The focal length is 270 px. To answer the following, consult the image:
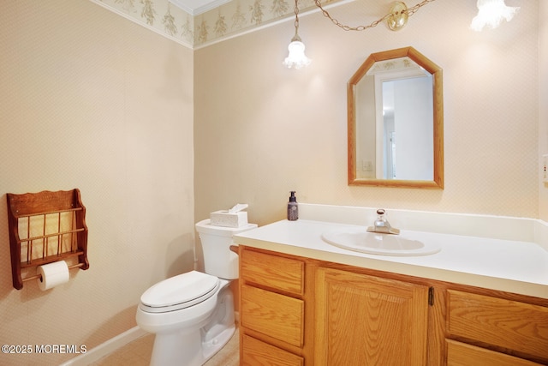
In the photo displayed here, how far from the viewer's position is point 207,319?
1.66m

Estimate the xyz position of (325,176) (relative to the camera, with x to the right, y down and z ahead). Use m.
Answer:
(0.33, -0.04, 1.70)

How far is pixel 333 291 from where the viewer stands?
1080mm

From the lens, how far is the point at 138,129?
6.33 ft

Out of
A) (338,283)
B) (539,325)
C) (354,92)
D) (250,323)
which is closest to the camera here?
(539,325)

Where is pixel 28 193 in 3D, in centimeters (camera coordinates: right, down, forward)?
(-130, 5, 142)

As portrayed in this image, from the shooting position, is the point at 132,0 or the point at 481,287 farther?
the point at 132,0

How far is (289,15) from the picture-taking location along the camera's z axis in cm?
180

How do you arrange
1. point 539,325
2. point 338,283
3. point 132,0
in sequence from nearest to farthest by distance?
point 539,325 → point 338,283 → point 132,0

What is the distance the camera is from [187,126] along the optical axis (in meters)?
2.29

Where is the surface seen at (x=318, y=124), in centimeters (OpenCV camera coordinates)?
(28, -37, 172)

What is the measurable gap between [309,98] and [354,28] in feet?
1.51

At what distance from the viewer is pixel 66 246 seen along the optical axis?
1.57 meters

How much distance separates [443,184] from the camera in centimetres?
137

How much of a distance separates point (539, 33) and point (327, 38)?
3.28 ft

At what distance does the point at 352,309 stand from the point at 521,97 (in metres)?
1.21

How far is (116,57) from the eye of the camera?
1792 millimetres

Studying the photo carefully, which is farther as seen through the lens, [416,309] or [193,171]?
[193,171]

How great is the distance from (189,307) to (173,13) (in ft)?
7.12

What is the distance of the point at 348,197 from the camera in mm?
1630

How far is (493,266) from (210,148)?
192 centimetres

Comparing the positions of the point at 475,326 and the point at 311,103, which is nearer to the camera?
the point at 475,326

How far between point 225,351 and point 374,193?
1.42 metres
